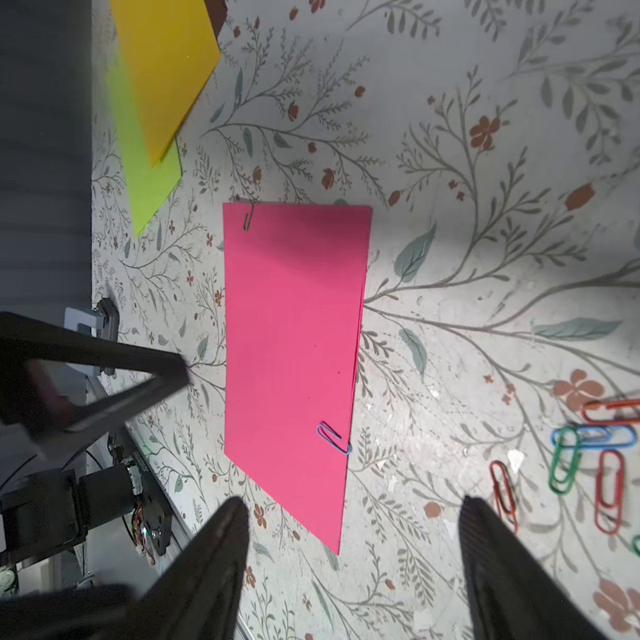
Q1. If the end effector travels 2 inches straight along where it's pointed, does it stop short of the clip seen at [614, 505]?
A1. no

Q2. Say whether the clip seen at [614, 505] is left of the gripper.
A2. no

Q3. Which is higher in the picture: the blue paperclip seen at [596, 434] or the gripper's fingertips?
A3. In the picture, the blue paperclip seen at [596, 434] appears higher than the gripper's fingertips.

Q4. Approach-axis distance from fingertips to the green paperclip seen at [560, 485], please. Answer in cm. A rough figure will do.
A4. Estimated 4 centimetres.

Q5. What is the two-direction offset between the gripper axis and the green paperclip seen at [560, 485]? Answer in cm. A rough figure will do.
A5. You'd move 8 centimetres right and 3 centimetres down.

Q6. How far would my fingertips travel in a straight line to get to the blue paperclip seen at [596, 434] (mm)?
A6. Around 98 millimetres, I'd say.

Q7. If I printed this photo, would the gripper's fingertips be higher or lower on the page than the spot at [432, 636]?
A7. In the photo, the gripper's fingertips appear higher than the spot at [432, 636].

